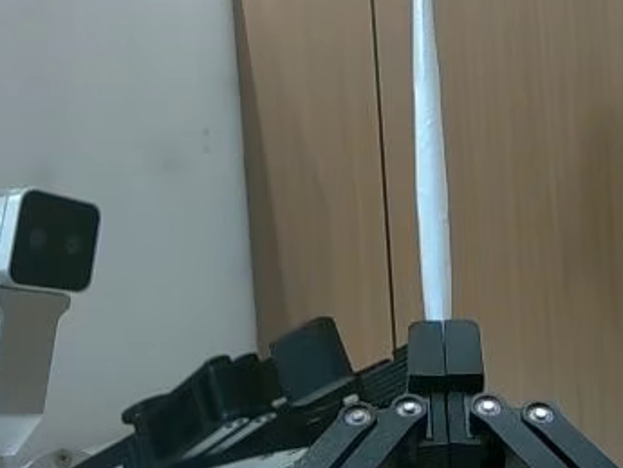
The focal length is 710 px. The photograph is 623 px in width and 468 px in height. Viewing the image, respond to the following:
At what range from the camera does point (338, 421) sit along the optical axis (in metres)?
0.15

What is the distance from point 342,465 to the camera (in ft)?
0.46

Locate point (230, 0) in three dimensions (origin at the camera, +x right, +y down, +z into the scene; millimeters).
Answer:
(-105, -306, 928)

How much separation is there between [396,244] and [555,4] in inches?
11.11

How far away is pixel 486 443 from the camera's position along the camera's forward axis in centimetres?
14.4

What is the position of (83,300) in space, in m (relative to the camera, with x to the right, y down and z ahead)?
(-0.268, 0.078, 0.890)

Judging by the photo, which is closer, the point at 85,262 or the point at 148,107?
the point at 85,262

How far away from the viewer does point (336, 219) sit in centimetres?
75.9

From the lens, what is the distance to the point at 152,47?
2.923 feet

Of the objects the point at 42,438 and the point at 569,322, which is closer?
the point at 569,322

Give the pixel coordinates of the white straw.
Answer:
(430, 127)

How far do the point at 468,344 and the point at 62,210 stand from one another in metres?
0.22

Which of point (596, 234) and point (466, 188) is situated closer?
point (596, 234)

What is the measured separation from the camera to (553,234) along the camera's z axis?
0.48m

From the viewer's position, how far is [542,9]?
0.46 m

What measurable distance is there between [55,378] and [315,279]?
33.0 cm

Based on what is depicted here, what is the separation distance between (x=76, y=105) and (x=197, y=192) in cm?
17.9

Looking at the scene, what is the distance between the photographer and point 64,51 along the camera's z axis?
2.778ft
